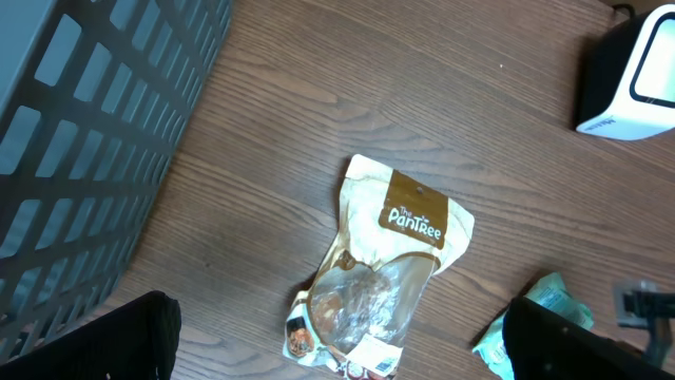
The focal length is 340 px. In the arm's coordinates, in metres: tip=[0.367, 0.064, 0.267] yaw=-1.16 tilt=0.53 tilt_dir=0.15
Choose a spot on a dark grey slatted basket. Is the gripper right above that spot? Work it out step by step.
Dark grey slatted basket: at (107, 59)
Where the gripper would land: (299, 235)
Gap right in the image ≈ -0.102 m
Gap up in the image ≈ 0.099 m
Image right, in the arm's axes = (cos(yaw), sin(yaw)) = (cos(-1.16), sin(-1.16)) = (0.399, -0.917)
Image up, in the arm's axes = (-sin(yaw), cos(yaw)) = (0.917, 0.399)
Move = gap right × image right + gap up × image up = -0.102 × (0.399, -0.917) + 0.099 × (0.917, 0.399) = (0.050, 0.133) m
Goal = tip + move = (0.367, 0.064) + (0.050, 0.133) = (0.417, 0.197) m
Length of the move = √(0.050² + 0.133²) = 0.142 m
Lined up (within 0.02 m)? 0.142 ≥ 0.02, so no
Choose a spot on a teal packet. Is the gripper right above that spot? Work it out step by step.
Teal packet: at (546, 293)
Where the gripper would land: (299, 235)
Gap right in the image ≈ 0.270 m
Gap up in the image ≈ -0.062 m
Image right, in the arm's axes = (cos(yaw), sin(yaw)) = (cos(-1.16), sin(-1.16)) = (0.399, -0.917)
Image up, in the arm's axes = (-sin(yaw), cos(yaw)) = (0.917, 0.399)
Move = gap right × image right + gap up × image up = 0.270 × (0.399, -0.917) + (-0.062) × (0.917, 0.399) = (0.051, -0.272) m
Goal = tip + move = (0.367, 0.064) + (0.051, -0.272) = (0.418, -0.208) m
Length of the move = √(0.051² + (-0.272)²) = 0.277 m
Lined up (within 0.02 m)? 0.277 ≥ 0.02, so no
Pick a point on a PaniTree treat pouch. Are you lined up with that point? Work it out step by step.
PaniTree treat pouch: at (406, 228)
Where the gripper would land: (299, 235)
Gap right in the image ≈ 0.100 m
Gap up in the image ≈ 0.011 m
Image right, in the arm's axes = (cos(yaw), sin(yaw)) = (cos(-1.16), sin(-1.16)) = (0.399, -0.917)
Image up, in the arm's axes = (-sin(yaw), cos(yaw)) = (0.917, 0.399)
Move = gap right × image right + gap up × image up = 0.100 × (0.399, -0.917) + 0.011 × (0.917, 0.399) = (0.050, -0.087) m
Goal = tip + move = (0.367, 0.064) + (0.050, -0.087) = (0.417, -0.023) m
Length of the move = √(0.050² + (-0.087)²) = 0.100 m
Lined up (within 0.02 m)? 0.100 ≥ 0.02, so no
